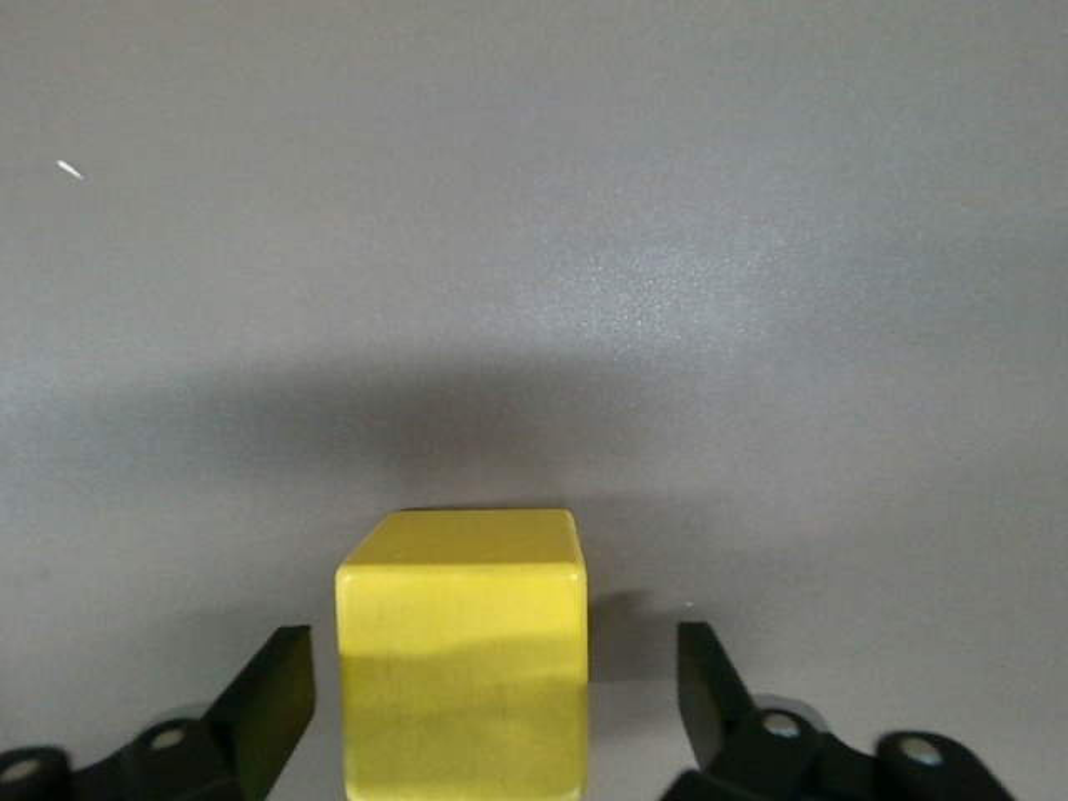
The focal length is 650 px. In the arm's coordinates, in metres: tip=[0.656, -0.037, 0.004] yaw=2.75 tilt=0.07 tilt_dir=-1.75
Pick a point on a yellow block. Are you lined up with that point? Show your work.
Yellow block: at (466, 653)
Where the gripper would land: (495, 638)
Offset right in the picture ≈ -0.003 m
Offset up in the picture ≈ 0.011 m (as if seen from straight overhead; perspective puts the point's pixel below the landing spot)
Picture right, in the arm's axes = (cos(yaw), sin(yaw)) = (cos(2.75), sin(2.75)) = (-0.924, 0.382)
Picture up, in the arm's axes = (-sin(yaw), cos(yaw)) = (-0.382, -0.924)
Move = offset right * picture right + offset up * picture up = -0.003 * (-0.924, 0.382) + 0.011 * (-0.382, -0.924) = (-0.001, -0.011) m
Goal = tip + move = (0.656, -0.037) + (-0.001, -0.011) = (0.655, -0.048) m
Length of the move = sqrt((-0.001)^2 + (-0.011)^2) = 0.011 m
Lined up (within 0.02 m)? 0.011 < 0.02, so yes
